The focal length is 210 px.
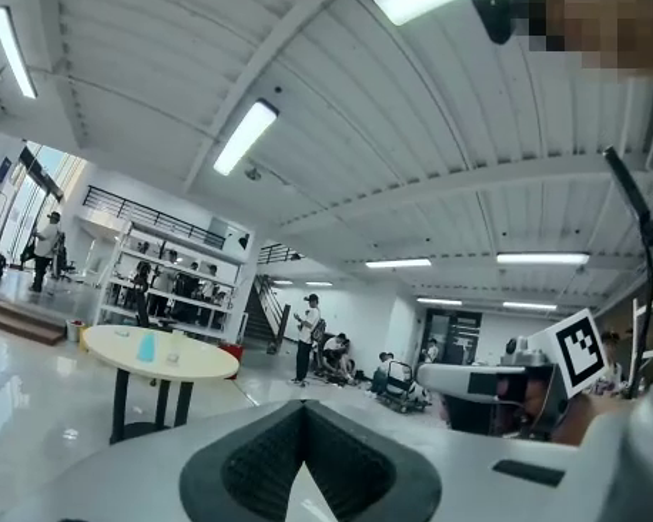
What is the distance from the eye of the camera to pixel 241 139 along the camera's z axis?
173.4cm

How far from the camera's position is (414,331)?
572.2 centimetres

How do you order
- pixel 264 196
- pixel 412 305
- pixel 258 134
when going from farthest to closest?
pixel 412 305 > pixel 264 196 > pixel 258 134

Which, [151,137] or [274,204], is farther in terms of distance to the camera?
[274,204]

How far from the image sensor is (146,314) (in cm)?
191.6

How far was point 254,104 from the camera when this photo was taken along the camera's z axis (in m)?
1.39

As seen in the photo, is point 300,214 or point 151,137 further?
point 300,214

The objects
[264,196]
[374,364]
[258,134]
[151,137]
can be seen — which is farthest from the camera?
[374,364]

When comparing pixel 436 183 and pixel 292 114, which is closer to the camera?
pixel 292 114

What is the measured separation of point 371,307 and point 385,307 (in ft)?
1.32

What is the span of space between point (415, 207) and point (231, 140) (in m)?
2.23

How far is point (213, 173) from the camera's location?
2.87 m

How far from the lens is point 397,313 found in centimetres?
529.6

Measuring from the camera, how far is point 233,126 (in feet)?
6.60

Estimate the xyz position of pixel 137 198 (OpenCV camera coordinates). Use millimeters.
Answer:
(-6730, -2572, 6118)

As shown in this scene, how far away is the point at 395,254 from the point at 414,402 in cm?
281.5

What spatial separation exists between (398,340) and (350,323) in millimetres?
1387

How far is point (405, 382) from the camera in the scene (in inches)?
130.62

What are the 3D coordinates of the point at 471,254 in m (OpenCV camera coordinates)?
(2.459, -0.174, 3.405)

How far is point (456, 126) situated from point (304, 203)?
89.10 inches

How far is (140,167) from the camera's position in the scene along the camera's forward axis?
259.2cm

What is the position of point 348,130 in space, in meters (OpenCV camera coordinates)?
(0.224, -1.219, 1.917)

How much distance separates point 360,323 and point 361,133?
15.528ft
